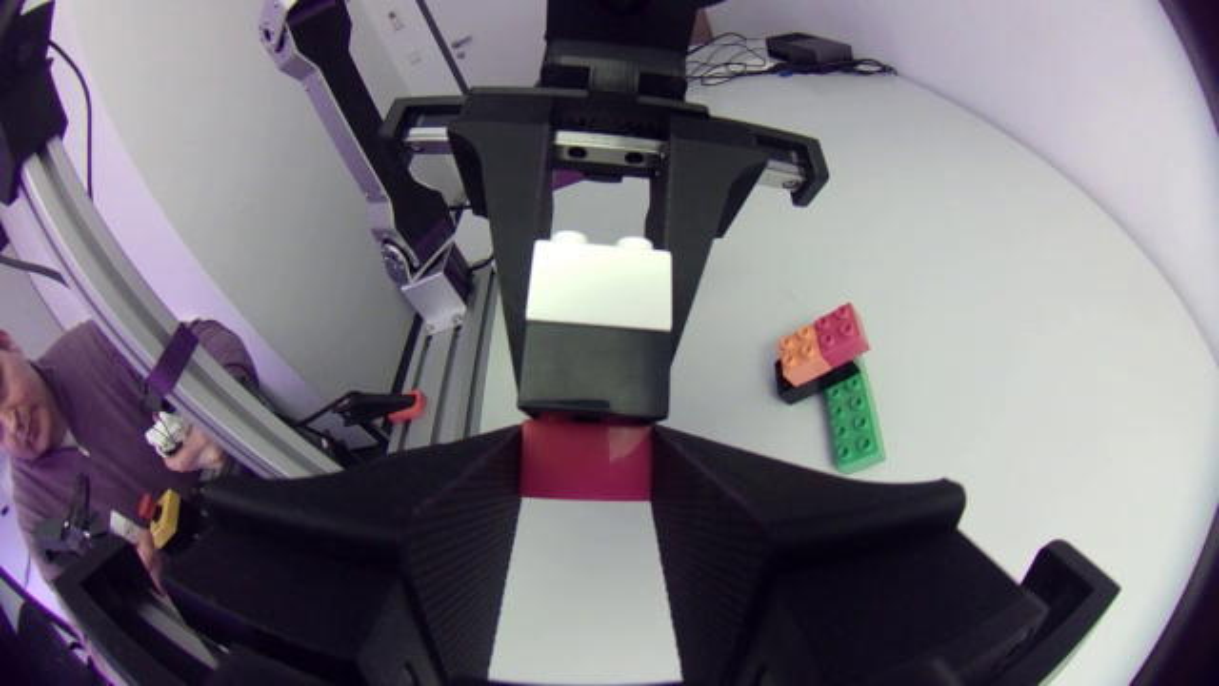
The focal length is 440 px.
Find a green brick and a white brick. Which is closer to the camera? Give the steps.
Green brick: pixel (852, 420), depth ~ 25.2 cm
White brick: pixel (604, 286), depth ~ 9.5 cm
Comparison: 9.5 < 25.2
Answer: white brick
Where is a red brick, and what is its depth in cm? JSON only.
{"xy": [585, 460], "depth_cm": 10.0}
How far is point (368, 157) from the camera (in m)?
0.357
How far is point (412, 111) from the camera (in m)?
0.138
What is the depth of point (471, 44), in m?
2.182
